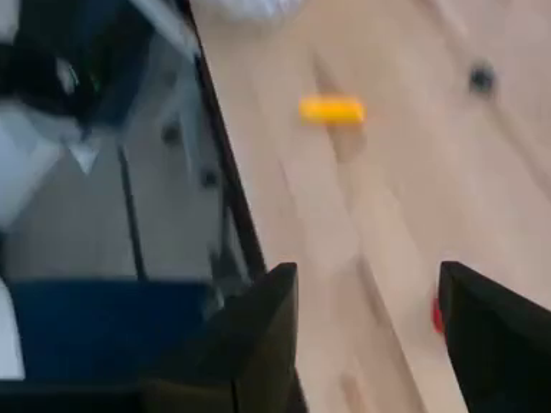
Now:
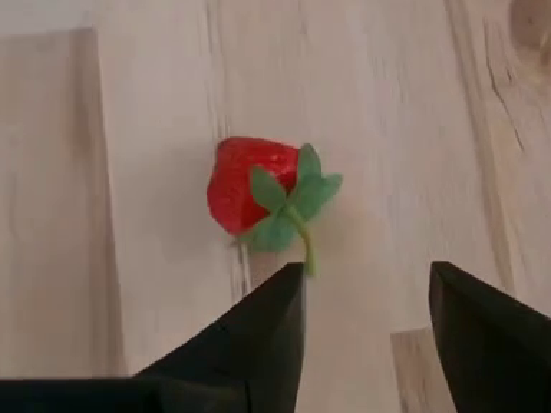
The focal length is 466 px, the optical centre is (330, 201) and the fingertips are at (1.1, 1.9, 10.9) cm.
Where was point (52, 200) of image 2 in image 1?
[374, 351]
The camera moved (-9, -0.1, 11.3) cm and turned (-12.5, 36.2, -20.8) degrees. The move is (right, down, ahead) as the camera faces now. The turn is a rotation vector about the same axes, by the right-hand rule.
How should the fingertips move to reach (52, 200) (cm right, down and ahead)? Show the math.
Match in image 1: (374, 351)
Lens distortion: small
Corrected for the turn = (374, 351) rotated by (12.5, -36.2, 20.8) degrees = (14, 208)
Shift in x = 14 - 52 = -38 px
Pixels from centre = 14 - 330 = -316 px
Depth = (focal length * move right - pixels from centre * move ahead) / shift = (466 * (-9) - (-316) * 11.3) / (-38) = (-4194 - (-3570.8)) / (-38) = -623.2 / (-38) = 16.4 cm
Right of the camera = (x - centre x) * depth / focal length = (52 - 330) * 16.4 / 466 = -9.8 cm
Down from the camera = (y - centre y) * depth / focal length = (200 - 201) * 16.4 / 466 = 0.0 cm
Offset = (right, down, depth) - fingertips = (-9.8, 0.0, 16.4) - (1.1, 1.9, 10.9) = (-10.9, -1.9, 5.5) cm
Between the fingers? no
